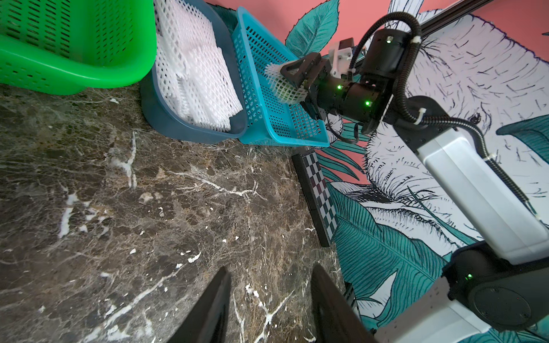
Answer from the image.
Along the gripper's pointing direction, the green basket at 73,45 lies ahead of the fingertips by 7.5 inches.
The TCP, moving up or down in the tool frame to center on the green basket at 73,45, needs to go 4.1 inches up.
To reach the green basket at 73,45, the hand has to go left.
